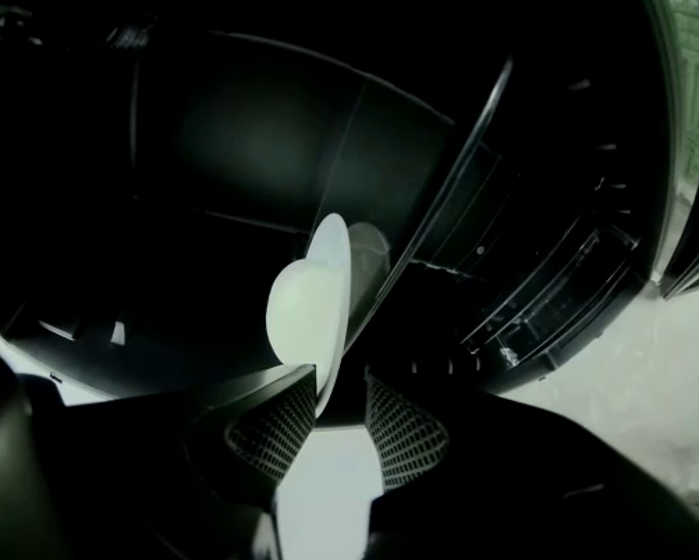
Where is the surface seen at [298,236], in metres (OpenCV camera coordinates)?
(-0.092, -0.079, 0.366)

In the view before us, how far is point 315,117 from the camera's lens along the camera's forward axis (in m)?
0.246

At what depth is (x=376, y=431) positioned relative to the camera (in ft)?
0.305

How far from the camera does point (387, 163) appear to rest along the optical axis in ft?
0.963

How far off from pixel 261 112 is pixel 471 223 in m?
0.453

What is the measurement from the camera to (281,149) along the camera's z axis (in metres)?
0.273

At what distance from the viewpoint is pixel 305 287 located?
0.479ft

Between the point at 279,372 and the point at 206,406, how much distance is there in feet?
0.128

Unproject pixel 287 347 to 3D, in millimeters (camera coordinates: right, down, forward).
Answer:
(-46, 51, 150)

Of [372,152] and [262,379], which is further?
[372,152]

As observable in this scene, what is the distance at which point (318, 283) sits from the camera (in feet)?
0.469

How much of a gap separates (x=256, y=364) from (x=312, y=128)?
31.4cm

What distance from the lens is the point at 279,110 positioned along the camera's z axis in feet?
0.760

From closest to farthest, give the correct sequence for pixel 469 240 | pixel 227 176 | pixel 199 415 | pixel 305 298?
pixel 199 415
pixel 305 298
pixel 227 176
pixel 469 240

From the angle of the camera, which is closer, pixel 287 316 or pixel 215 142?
pixel 287 316

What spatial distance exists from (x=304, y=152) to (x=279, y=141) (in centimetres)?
4.1

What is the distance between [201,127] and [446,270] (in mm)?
569

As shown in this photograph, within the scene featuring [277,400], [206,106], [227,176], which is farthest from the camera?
[227,176]

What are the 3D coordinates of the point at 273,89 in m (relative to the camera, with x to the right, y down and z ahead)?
(-0.101, -0.256, 0.210)

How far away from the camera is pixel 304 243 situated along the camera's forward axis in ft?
1.177

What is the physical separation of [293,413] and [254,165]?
33.1cm

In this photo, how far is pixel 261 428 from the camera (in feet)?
0.192

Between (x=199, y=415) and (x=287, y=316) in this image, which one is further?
(x=287, y=316)
